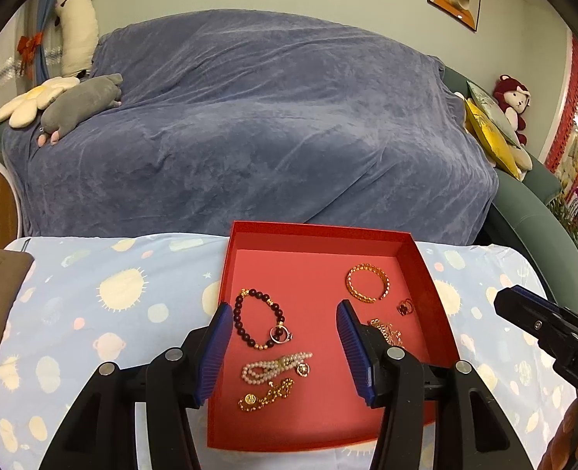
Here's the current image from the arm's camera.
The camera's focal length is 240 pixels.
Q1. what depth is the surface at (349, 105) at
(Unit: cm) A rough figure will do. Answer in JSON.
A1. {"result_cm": 91}

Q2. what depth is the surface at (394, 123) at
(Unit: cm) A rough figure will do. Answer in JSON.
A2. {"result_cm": 87}

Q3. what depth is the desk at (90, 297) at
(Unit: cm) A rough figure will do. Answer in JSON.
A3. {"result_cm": 22}

